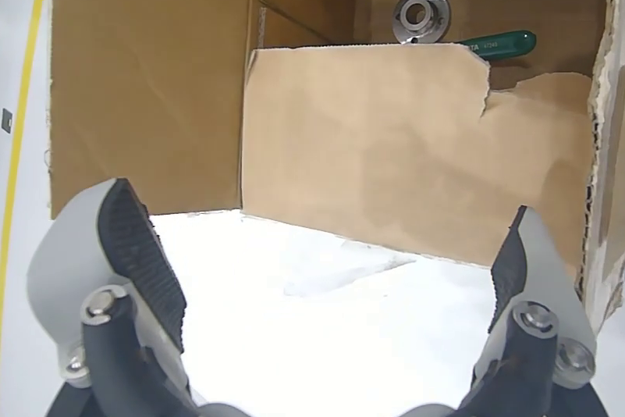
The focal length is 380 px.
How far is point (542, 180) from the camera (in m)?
0.18
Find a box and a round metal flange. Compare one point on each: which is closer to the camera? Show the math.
Box: pixel (236, 43), depth ≈ 26.2 cm
Round metal flange: pixel (423, 15), depth ≈ 34.3 cm
Depths: 26.2 < 34.3
Closer: box
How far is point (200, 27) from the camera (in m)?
0.24
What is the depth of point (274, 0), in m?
0.28
